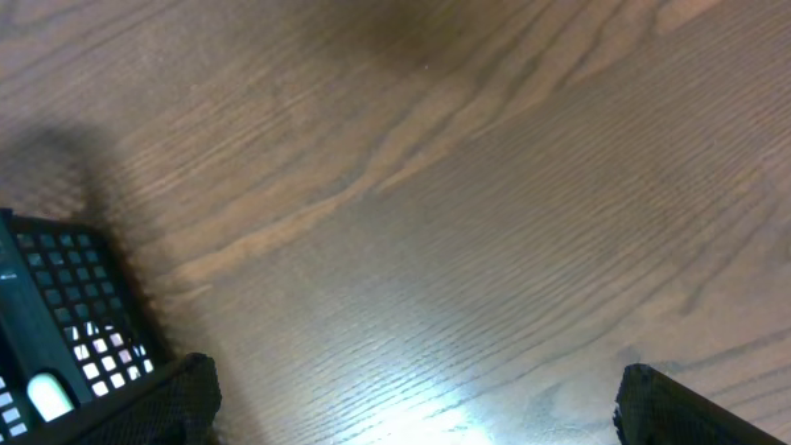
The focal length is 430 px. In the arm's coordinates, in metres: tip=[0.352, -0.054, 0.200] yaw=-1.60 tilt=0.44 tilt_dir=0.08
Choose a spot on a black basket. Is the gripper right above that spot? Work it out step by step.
Black basket: pixel (77, 334)
Going straight down, the gripper lands at: (431, 286)
Error right in the picture ≈ -0.206 m
Error up in the picture ≈ -0.024 m
Picture right, in the arm's axes = (cos(yaw), sin(yaw)) = (cos(-1.60), sin(-1.60)) = (-0.029, -1.000)
Picture up, in the arm's axes = (-sin(yaw), cos(yaw)) = (1.000, -0.029)
Move = error right · picture right + error up · picture up = -0.206 · (-0.029, -1.000) + (-0.024) · (1.000, -0.029) = (-0.018, 0.207) m
Target = tip + move = (0.352, -0.054) + (-0.018, 0.207) = (0.334, 0.153) m
Distance to move = √((-0.018)² + 0.207²) = 0.208 m
Lined up (within 0.02 m)? 0.208 ≥ 0.02, so no
